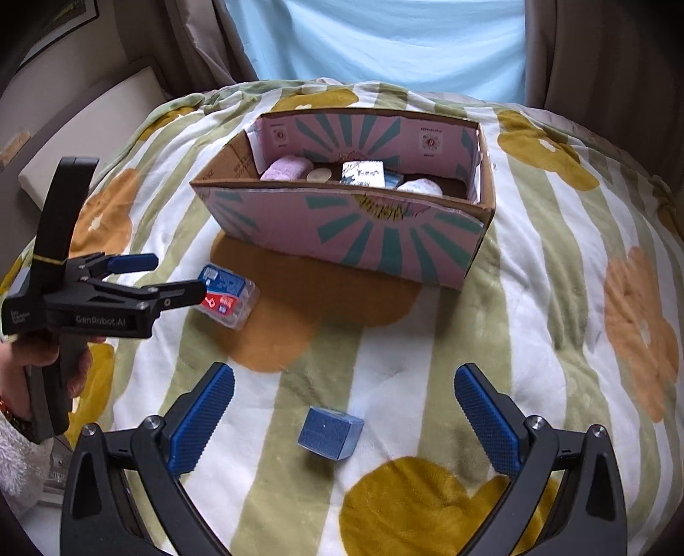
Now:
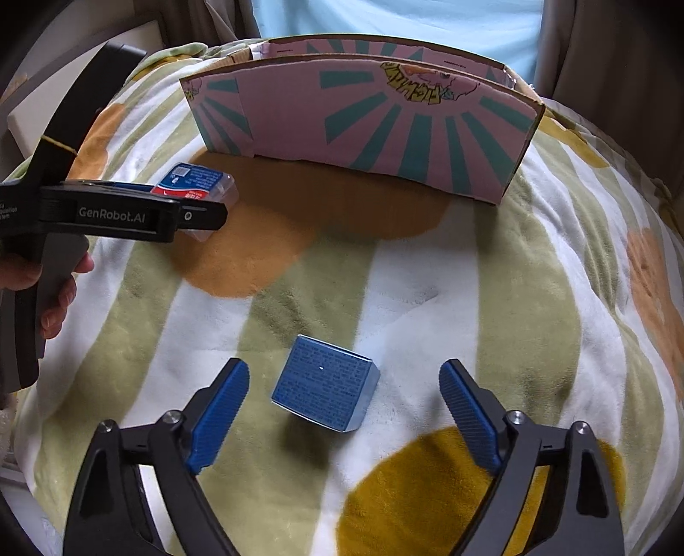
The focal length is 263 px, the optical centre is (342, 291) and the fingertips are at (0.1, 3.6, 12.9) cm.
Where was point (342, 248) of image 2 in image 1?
[338, 336]
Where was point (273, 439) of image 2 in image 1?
[300, 463]
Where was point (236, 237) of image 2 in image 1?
[264, 327]
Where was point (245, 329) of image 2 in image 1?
[278, 394]
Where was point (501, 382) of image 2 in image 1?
[437, 433]
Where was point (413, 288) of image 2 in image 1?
[386, 365]
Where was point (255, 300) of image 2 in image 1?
[283, 375]
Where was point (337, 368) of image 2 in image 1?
[333, 426]
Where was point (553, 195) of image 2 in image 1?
[522, 253]
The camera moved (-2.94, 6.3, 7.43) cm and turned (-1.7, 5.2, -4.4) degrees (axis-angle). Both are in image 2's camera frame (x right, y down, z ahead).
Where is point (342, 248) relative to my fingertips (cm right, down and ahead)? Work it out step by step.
In image 1: (338, 336)
Lens distortion: small
With the camera's turn undone = (338, 336) rotated by (1.7, -5.2, 4.4) degrees = (311, 327)
Disparity in y = 327 − 248 = 79 px
Pixels from centre = 327 − 291 = 36 px
Depth = (focal length × move down − pixels from centre × move ahead) ÷ disparity = (263 × 6.3 − 36 × 7.43) ÷ 79 = (1656.9 − 267.48) ÷ 79 = 1389.42 ÷ 79 = 17.6 cm
Right of the camera = (x − centre x) × depth ÷ focal length = (342 − 342) × 17.6 ÷ 263 = 0.0 cm
Down from the camera = (y − centre y) × depth ÷ focal length = (248 − 291) × 17.6 ÷ 263 = -2.9 cm
Offset = (right, down, depth) − fingertips = (0.0, -2.9, 17.6) − (0.1, 3.6, 12.9) = (-0.1, -6.5, 4.7) cm
Between the fingers? no
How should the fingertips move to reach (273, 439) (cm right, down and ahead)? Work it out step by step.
In image 1: (300, 463)
Lens distortion: too large to triangulate
Depth ≈ 12.4 cm
Right of the camera ≈ -3.8 cm
Down from the camera ≈ 8.1 cm
Offset = (right, down, depth) − fingertips = (-3.8, 8.1, 12.4) − (0.1, 3.6, 12.9) = (-3.9, 4.5, -0.5) cm
Between the fingers? no
